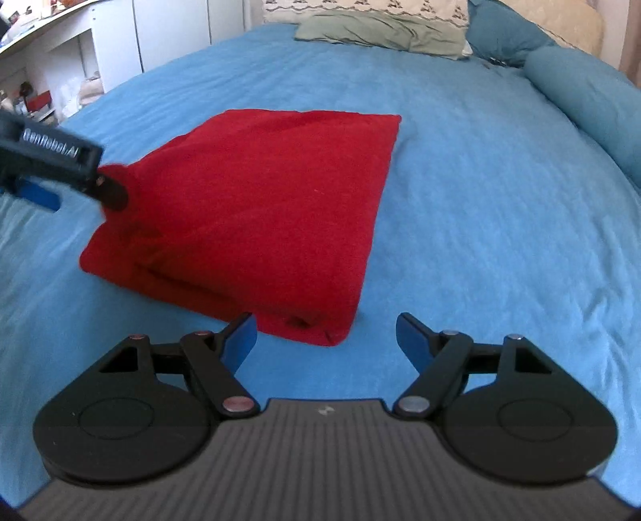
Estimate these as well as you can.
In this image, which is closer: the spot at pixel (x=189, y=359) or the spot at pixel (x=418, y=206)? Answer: The spot at pixel (x=189, y=359)
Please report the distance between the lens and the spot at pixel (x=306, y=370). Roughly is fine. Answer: 14 centimetres
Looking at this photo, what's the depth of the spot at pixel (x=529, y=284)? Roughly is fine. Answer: 19 centimetres
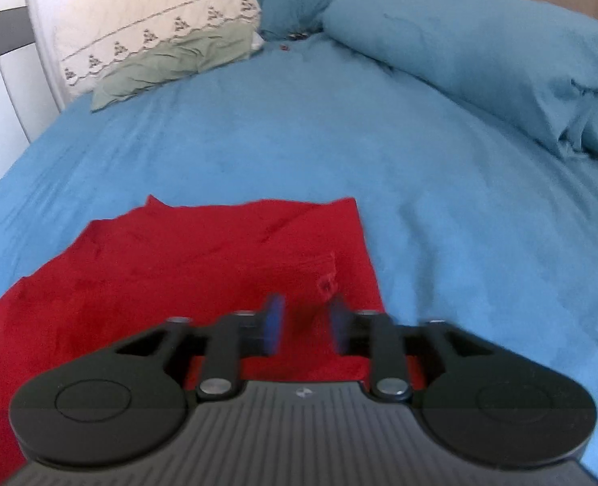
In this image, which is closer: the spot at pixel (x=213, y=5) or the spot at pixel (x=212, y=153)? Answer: The spot at pixel (x=212, y=153)
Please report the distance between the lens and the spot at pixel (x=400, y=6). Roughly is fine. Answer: 44 centimetres
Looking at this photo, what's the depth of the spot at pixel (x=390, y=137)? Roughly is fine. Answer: 34 centimetres
